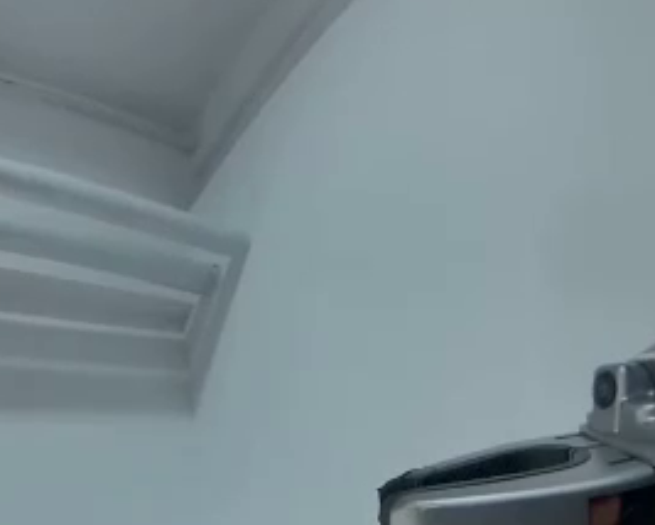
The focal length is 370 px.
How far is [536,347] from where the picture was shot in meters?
0.605

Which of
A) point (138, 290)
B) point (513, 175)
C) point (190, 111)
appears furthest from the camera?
point (190, 111)

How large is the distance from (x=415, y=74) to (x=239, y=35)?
142.6cm

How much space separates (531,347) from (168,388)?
1.213 meters

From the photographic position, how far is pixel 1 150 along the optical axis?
3.961ft

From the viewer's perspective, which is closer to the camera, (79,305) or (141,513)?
(141,513)

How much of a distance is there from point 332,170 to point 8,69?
1832 millimetres

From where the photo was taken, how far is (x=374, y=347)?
824mm

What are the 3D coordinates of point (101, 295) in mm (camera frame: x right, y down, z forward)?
(-838, 89, 1229)

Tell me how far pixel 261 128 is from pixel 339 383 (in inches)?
40.01

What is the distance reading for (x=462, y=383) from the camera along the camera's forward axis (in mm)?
668

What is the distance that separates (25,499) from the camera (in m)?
0.684

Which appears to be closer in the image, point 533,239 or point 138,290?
point 533,239

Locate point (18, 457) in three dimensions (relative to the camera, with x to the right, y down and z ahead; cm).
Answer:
(-90.7, 53.0, 74.1)

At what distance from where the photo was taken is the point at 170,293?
4.559 feet

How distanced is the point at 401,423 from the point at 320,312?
36.1 centimetres

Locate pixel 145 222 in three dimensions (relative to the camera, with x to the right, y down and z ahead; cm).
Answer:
(-51.9, -13.9, 102.0)

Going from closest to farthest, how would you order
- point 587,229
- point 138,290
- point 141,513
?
point 587,229, point 141,513, point 138,290

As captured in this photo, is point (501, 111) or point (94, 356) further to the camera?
point (94, 356)

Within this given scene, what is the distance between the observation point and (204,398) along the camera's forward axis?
4.012 feet

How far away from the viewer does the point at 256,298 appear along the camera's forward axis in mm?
1167

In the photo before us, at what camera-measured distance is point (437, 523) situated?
0.120m

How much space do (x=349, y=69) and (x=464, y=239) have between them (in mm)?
701
